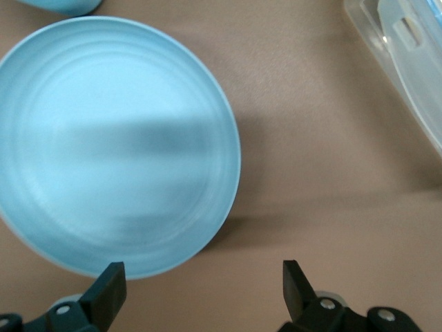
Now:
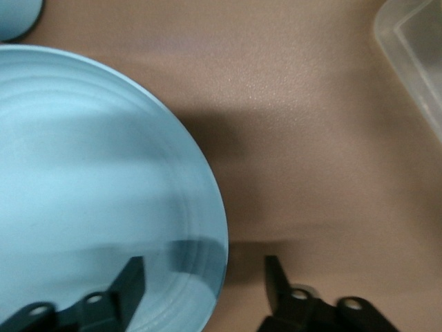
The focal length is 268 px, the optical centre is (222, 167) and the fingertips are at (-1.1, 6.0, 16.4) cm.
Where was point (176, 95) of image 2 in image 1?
[202, 55]
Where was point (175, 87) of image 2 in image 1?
[201, 48]
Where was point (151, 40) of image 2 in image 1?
[183, 14]
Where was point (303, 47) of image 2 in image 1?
[293, 18]
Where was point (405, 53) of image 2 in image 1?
[367, 21]
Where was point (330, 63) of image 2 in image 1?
[313, 29]
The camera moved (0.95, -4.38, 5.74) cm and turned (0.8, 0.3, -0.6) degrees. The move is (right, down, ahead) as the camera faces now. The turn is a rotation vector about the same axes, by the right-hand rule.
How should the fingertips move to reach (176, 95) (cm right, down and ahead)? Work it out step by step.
Same point in image 1: (202, 55)
Lens distortion: small
Without the rotation = (202, 55) rotated by (-0.8, -0.3, 0.6) degrees = (202, 59)
Disparity in y = 59 − 95 = -36 px
Pixels from centre = 59 − 167 = -108 px
Depth = (focal length × move down − pixels from centre × move ahead) / disparity = (268 × (-4.38) − (-108) × 5.74) / (-36) = (-1173.84 − (-619.92)) / (-36) = -553.92 / (-36) = 15.4 cm
Right of the camera = (x − centre x) × depth / focal length = (176 − 222) × 15.4 / 268 = -2.6 cm
Down from the camera = (y − centre y) × depth / focal length = (95 − 167) × 15.4 / 268 = -4.1 cm
From the fingertips = (right, down, depth) − fingertips = (-2.6, -4.1, 15.4) − (-1.1, 6.0, 16.4) = (-1.5, -10.1, -1.0) cm
Between the fingers? no
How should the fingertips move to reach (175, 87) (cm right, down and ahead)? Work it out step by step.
Same point in image 1: (201, 48)
Lens distortion: small
Without the rotation = (201, 48) rotated by (-0.8, -0.3, 0.6) degrees = (201, 52)
Disparity in y = 52 − 87 = -35 px
Pixels from centre = 52 − 167 = -115 px
Depth = (focal length × move down − pixels from centre × move ahead) / disparity = (268 × (-4.38) − (-115) × 5.74) / (-35) = (-1173.84 − (-660.1)) / (-35) = -513.74 / (-35) = 14.7 cm
Right of the camera = (x − centre x) × depth / focal length = (175 − 222) × 14.7 / 268 = -2.6 cm
Down from the camera = (y − centre y) × depth / focal length = (87 − 167) × 14.7 / 268 = -4.4 cm
From the fingertips = (right, down, depth) − fingertips = (-2.6, -4.4, 14.7) − (-1.1, 6.0, 16.4) = (-1.5, -10.4, -1.7) cm
Between the fingers? no
